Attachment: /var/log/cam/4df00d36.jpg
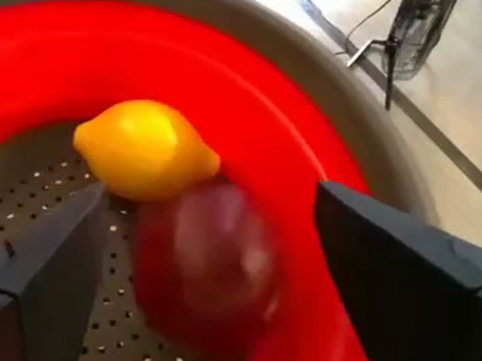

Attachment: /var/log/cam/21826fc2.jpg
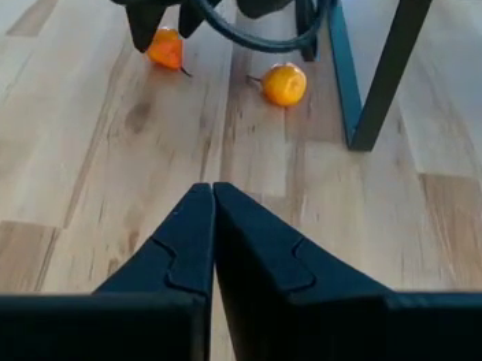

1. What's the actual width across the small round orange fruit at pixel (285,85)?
3.4 centimeters
